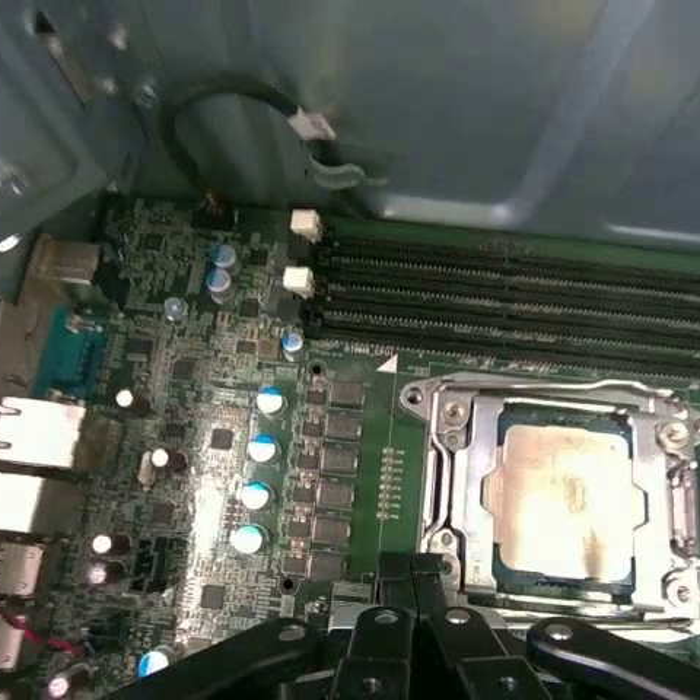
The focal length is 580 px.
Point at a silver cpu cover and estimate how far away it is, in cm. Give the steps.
Position in the image: (570, 506)
Endpoints: (425, 500), (698, 514)
Size in pixels = sqrt((698 - 425)^2 + (514 - 500)^2) = 273 px
Real size ≈ 8.3 cm
Depth = focal length * real size / size in pixels = 580 * 8.3 / 273 = 17.6 cm
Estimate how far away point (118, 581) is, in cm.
16.5
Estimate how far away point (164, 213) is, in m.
0.202
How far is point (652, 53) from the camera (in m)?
0.128
